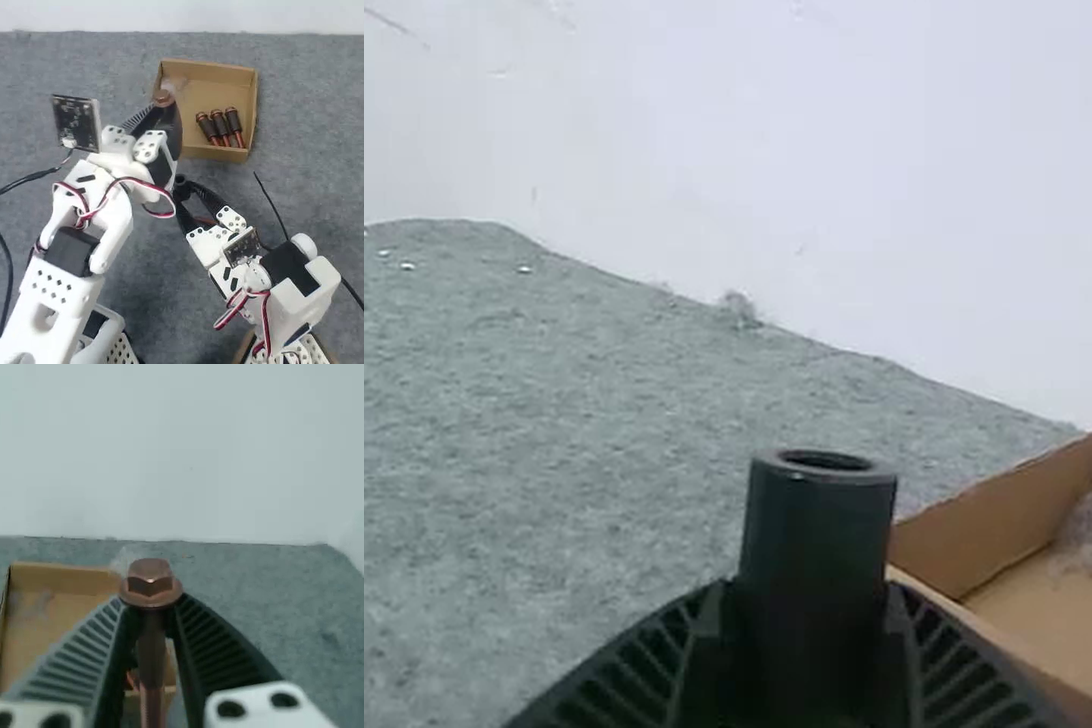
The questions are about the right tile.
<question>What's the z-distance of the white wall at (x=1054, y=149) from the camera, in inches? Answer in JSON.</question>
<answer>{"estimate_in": 18.7}</answer>
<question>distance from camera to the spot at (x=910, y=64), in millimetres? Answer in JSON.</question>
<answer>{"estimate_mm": 517}</answer>
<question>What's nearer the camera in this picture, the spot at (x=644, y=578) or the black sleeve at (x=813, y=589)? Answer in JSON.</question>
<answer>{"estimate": "black sleeve at (x=813, y=589)"}</answer>
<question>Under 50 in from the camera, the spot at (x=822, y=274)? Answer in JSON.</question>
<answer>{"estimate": true}</answer>
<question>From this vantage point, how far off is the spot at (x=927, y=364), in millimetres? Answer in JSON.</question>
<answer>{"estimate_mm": 553}</answer>
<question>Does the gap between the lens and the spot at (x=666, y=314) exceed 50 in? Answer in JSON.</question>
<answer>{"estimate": false}</answer>
